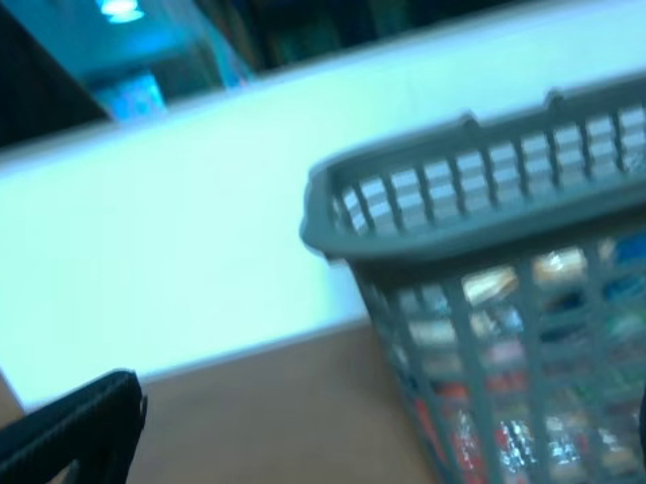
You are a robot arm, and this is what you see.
- How far are pixel 364,447 and pixel 38,246 from each other?
[a] 529 millimeters
[b] 2251 millimeters
[c] 4643 millimeters
[d] 1092 millimeters
- [a]
- How far are pixel 81,261 and pixel 419,387 from each other?
[a] 566 millimeters
[b] 998 millimeters
[c] 3100 millimeters
[d] 1759 millimeters
- [a]
- How far are pixel 88,413 and pixel 26,195 from each other?
[a] 658 millimeters
[b] 2419 millimeters
[c] 1261 millimeters
- [a]
- Depth reading at pixel 81,261?
[a] 428 millimeters
[b] 655 millimeters
[c] 1003 millimeters
- [b]
- I need to know: is pixel 364,447 nearer the camera than pixel 88,413 is?
[a] Yes
[b] No
- [b]
- What's farther from the viewpoint: pixel 342,207 or pixel 26,195?
[a] pixel 342,207
[b] pixel 26,195
- [b]
- Looking at this photo, what's the depth of pixel 419,387?
[a] 269 millimeters
[b] 131 millimeters
- [a]
- Pixel 38,246 — depth?
[a] 2218 millimeters
[b] 1197 millimeters
[c] 646 millimeters
[d] 348 millimeters
- [c]
